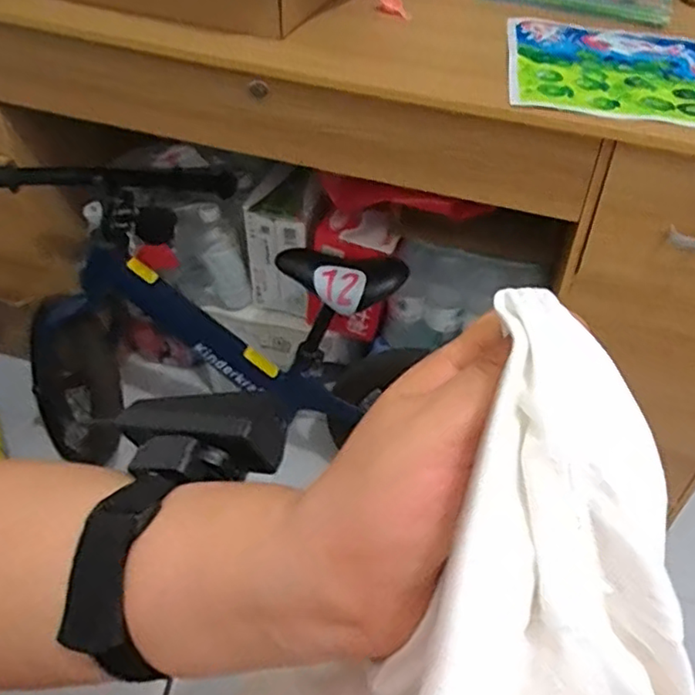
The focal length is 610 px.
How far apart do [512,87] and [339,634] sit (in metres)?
0.55

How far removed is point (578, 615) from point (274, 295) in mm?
906

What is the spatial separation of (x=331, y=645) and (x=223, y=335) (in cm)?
90.2

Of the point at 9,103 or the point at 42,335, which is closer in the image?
the point at 9,103

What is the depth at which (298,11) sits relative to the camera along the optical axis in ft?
2.28

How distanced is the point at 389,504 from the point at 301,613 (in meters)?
0.05

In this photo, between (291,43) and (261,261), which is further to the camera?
(261,261)

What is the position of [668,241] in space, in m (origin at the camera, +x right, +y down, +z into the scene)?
(0.355, -0.116, 0.624)

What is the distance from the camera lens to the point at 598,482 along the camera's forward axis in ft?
0.56

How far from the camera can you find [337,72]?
24.72 inches

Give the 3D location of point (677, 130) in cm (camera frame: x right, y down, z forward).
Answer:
(32.5, -21.2, 54.3)

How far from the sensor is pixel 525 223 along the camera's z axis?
0.88 metres

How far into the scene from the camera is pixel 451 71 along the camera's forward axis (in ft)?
2.15

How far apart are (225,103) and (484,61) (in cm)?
30.8

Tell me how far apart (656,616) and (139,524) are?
17.8 cm

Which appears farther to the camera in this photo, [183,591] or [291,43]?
[291,43]

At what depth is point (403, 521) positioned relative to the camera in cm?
18.7

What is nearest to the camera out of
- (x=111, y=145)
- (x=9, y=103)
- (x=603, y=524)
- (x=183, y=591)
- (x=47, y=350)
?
(x=603, y=524)

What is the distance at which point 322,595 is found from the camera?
0.20 meters

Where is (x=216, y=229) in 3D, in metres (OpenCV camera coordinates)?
(-0.202, -0.191, 1.002)

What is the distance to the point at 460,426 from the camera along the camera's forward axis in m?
0.19

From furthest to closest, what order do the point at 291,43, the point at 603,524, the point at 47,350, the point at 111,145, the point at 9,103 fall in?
the point at 47,350
the point at 111,145
the point at 9,103
the point at 291,43
the point at 603,524

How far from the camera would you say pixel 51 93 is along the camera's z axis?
31.59 inches
